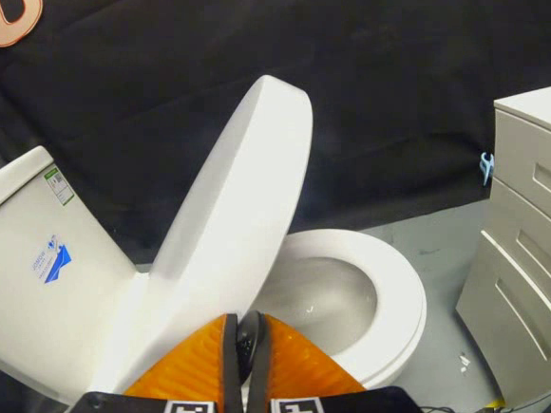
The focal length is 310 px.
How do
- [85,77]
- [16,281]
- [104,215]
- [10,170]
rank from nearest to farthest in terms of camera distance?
1. [16,281]
2. [10,170]
3. [85,77]
4. [104,215]

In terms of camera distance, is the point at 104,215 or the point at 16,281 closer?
the point at 16,281

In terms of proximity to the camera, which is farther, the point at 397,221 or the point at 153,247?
the point at 153,247

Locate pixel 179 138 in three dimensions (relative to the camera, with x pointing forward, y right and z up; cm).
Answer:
(99.6, -32.5, 26.6)

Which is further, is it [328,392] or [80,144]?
[80,144]

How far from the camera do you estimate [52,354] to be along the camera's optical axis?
30.3cm

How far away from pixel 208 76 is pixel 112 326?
0.827m

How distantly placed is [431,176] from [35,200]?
127.8 centimetres

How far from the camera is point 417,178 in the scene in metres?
1.153

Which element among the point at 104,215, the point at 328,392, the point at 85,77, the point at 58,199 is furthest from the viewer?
the point at 104,215

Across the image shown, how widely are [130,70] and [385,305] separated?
0.999 m

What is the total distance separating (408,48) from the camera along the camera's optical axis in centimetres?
85.1

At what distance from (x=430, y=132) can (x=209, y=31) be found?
2.857 feet

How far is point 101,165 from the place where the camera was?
1.043 m

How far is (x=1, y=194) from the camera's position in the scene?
12.25 inches

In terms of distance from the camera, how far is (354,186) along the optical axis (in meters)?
1.160

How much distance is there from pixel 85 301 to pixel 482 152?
1.447 metres

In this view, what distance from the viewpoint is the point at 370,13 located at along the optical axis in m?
0.777

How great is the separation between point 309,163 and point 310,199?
0.176m

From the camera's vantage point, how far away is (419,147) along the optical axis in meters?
1.074

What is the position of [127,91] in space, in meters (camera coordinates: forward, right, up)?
(0.873, -0.479, 0.433)

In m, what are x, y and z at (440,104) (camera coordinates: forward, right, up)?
(0.976, 0.619, 0.416)

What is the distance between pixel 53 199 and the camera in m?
0.429
